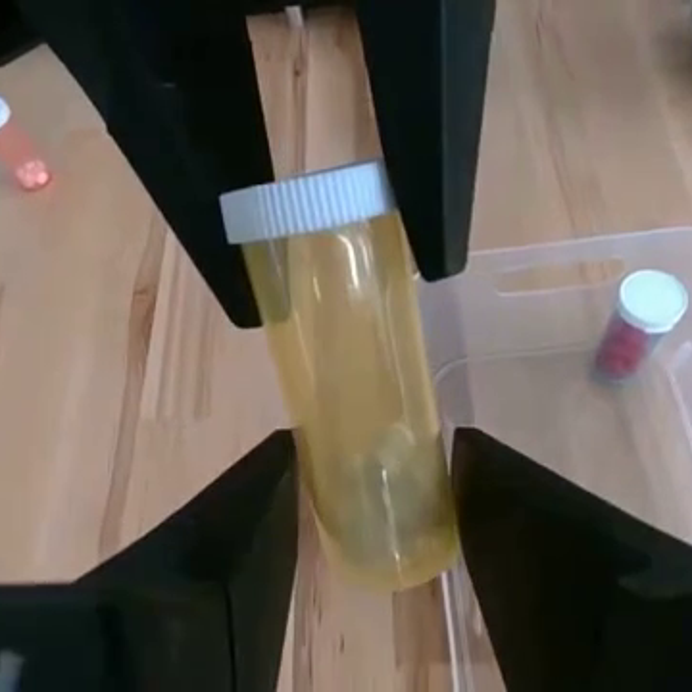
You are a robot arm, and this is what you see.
To help a person at the camera spot the white cap located at [304, 202], should I tell them it's right or left of the red bottle located at [629, 329]?
a. right
b. left
Answer: b.
After a horizontal flip of the picture, would the white cap located at [304, 202] sit further to the right or left than the red bottle located at [629, 329]?
a. left
b. right
Answer: b.
If this photo were rotated 180 degrees, which would then sit nearer the bottom edge, the red bottle located at [629, 329] or the white cap located at [304, 202]?
a. the white cap
b. the red bottle
Answer: a.
Sorting the red bottle located at [629, 329] and the white cap located at [304, 202] by pixel row counted from the top, largest first, which ends up first in the list: the white cap located at [304, 202] or the red bottle located at [629, 329]?
a. the white cap
b. the red bottle
Answer: b.
Does the white cap located at [304, 202] miss out on being the less distant of it and the red bottle located at [629, 329] from the lens?
a. no
b. yes
Answer: a.
